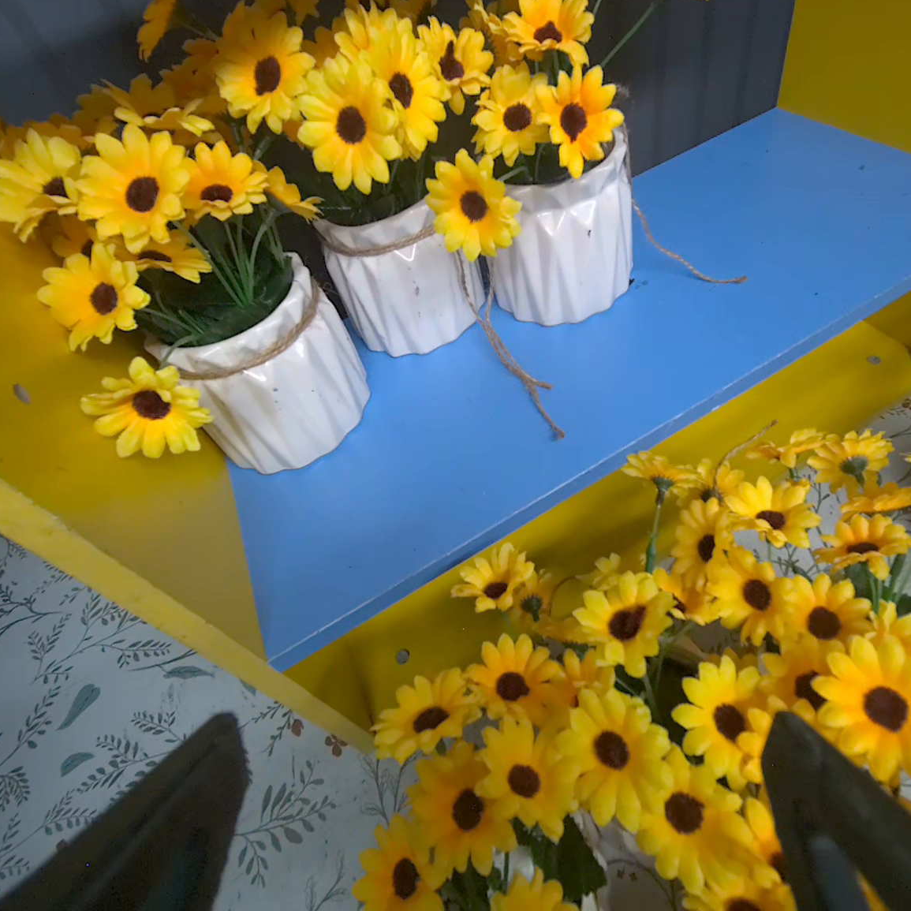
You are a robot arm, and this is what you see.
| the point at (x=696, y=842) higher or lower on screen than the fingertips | lower |
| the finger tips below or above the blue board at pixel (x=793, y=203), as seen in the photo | below |
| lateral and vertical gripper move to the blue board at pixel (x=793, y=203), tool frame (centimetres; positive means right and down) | (20.0, -5.8) |
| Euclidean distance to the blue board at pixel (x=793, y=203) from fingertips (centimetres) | 38.8 |
